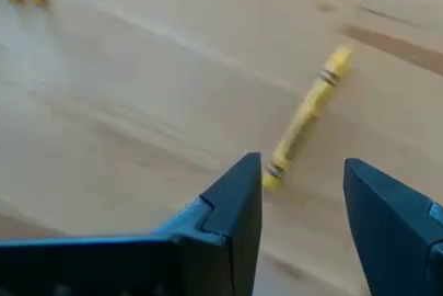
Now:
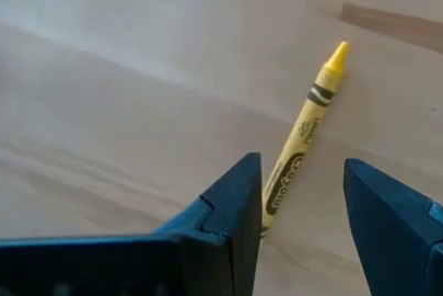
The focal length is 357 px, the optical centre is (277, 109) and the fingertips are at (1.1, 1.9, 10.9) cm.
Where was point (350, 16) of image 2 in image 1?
[353, 34]
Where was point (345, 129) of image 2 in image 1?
[346, 105]
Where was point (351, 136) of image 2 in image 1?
[349, 110]
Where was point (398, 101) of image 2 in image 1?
[382, 89]
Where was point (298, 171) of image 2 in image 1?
[311, 130]
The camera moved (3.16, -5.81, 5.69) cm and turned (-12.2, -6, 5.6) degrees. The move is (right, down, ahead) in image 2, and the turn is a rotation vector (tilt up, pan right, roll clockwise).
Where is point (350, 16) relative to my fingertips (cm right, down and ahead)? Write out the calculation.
In image 1: (353, 34)
Lens distortion: small
Without the rotation = (353, 34) rotated by (12.2, 6, -5.6) degrees = (388, -64)
Shift in y = -64 - 16 = -80 px
Pixels from centre = -64 - 109 = -173 px
Depth = (focal length × move down - pixels from centre × move ahead) / shift = (357 × (-5.81) - (-173) × 5.69) / (-80) = (-2074.17 - (-984.37)) / (-80) = -1089.8 / (-80) = 13.6 cm
Right of the camera = (x - centre x) × depth / focal length = (350 - 277) × 13.6 / 357 = 2.8 cm
Down from the camera = (y - centre y) × depth / focal length = (16 - 109) × 13.6 / 357 = -3.5 cm
From the fingertips = (right, down, depth) - fingertips = (2.8, -3.5, 13.6) - (1.1, 1.9, 10.9) = (1.7, -5.4, 2.7) cm
Would the fingertips close on that exact spot? no
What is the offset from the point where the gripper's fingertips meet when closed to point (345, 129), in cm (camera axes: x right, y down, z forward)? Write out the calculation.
In image 1: (346, 105)
Lens distortion: small
Without the rotation = (346, 105) rotated by (12.2, 6, -5.6) degrees = (384, 17)
Shift in y = 17 - 129 = -112 px
Pixels from centre = 17 - 109 = -92 px
Depth = (focal length × move down - pixels from centre × move ahead) / shift = (357 × (-5.81) - (-92) × 5.69) / (-112) = (-2074.17 - (-523.48)) / (-112) = -1550.69 / (-112) = 13.8 cm
Right of the camera = (x - centre x) × depth / focal length = (345 - 277) × 13.8 / 357 = 2.6 cm
Down from the camera = (y - centre y) × depth / focal length = (129 - 109) × 13.8 / 357 = 0.8 cm
From the fingertips = (right, down, depth) - fingertips = (2.6, 0.8, 13.8) - (1.1, 1.9, 10.9) = (1.5, -1.1, 2.9) cm
Would the fingertips close on that exact spot? no
